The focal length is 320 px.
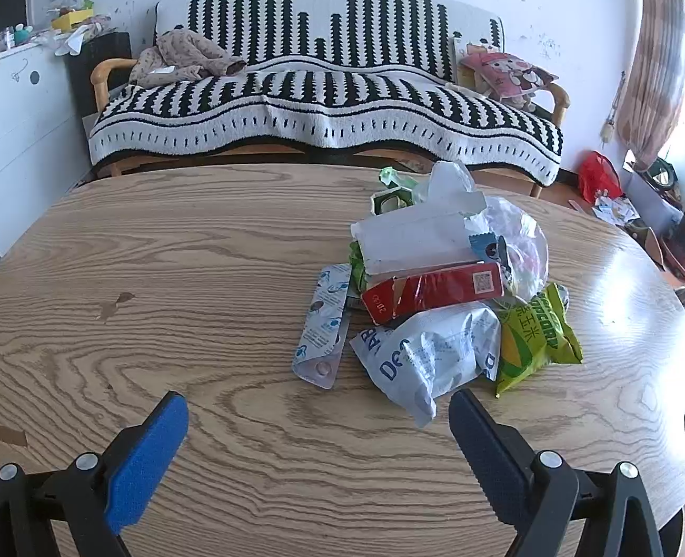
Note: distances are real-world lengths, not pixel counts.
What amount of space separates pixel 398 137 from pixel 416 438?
2.876 feet

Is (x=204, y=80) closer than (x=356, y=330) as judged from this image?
No

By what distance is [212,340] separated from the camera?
237mm

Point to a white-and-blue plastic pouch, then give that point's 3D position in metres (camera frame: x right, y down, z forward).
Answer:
(429, 356), at (0.057, 0.049, 0.198)

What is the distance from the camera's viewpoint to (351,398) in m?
0.215

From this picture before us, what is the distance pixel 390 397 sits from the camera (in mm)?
197

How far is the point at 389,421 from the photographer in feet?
0.672

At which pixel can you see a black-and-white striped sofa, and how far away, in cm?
(324,103), 81.7 cm

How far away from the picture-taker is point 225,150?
872 mm

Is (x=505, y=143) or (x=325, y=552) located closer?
(x=325, y=552)

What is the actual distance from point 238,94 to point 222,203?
62.3cm

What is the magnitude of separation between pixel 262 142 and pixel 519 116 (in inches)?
33.84

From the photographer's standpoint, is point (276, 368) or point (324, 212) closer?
point (276, 368)

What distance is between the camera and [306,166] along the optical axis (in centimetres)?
46.3

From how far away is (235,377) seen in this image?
0.217 metres

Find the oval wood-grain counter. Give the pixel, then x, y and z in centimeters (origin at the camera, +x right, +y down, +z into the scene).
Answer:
(187, 287), at (-14.3, 0.7, 27.5)

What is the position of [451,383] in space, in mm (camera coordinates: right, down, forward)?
(79, 73, 213)

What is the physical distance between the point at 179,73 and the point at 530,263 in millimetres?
1168

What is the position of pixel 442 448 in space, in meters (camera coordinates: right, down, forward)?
(0.071, 0.114, 0.192)

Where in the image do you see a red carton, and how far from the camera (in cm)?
[435,290], 19.8 cm

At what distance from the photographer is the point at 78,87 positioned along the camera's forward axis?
0.959 metres
